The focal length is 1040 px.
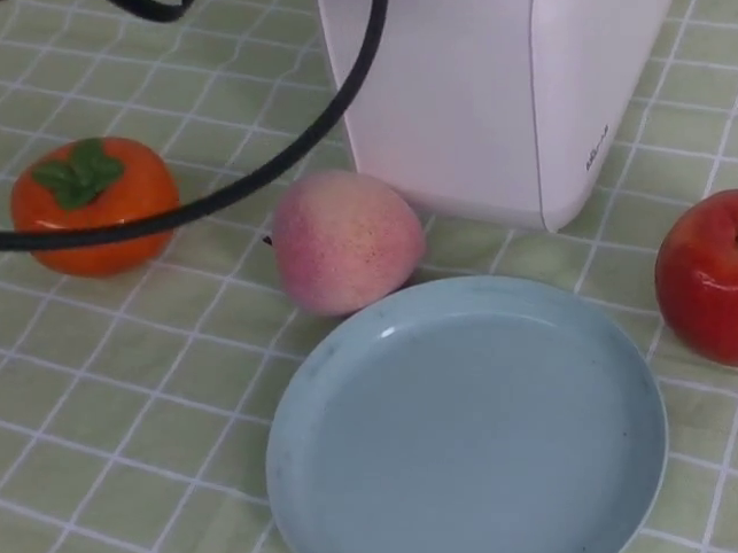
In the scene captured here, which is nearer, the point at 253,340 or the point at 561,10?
the point at 561,10

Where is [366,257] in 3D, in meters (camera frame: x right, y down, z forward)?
(-0.001, -0.009, 0.520)

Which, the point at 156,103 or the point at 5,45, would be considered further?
the point at 5,45

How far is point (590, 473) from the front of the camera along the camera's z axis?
1.547 ft

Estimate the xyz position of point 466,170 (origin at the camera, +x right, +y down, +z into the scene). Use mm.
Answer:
(50, -54, 528)

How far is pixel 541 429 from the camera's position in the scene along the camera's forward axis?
1.616 ft

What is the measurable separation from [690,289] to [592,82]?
0.116 m

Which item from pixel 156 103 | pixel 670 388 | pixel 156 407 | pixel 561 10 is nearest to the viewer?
pixel 561 10

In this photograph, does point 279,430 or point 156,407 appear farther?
point 156,407

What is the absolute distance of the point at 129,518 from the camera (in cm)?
52.2

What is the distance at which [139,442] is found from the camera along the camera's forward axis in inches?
21.73

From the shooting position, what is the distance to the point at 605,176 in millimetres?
596

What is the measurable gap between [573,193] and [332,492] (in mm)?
193

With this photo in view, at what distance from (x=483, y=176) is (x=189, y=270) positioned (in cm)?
19.7

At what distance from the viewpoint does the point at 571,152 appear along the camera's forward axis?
506 millimetres

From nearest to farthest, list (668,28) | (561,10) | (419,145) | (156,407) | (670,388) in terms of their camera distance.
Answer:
(561,10)
(670,388)
(419,145)
(156,407)
(668,28)

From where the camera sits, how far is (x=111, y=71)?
0.775 meters

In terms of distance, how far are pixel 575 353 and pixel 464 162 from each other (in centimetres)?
11.2

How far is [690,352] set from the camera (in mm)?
505

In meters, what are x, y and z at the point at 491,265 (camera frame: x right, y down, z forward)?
(0.067, -0.006, 0.569)

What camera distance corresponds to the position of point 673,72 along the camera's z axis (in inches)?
25.15

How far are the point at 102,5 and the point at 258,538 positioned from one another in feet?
1.628

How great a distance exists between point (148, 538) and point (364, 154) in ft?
0.729
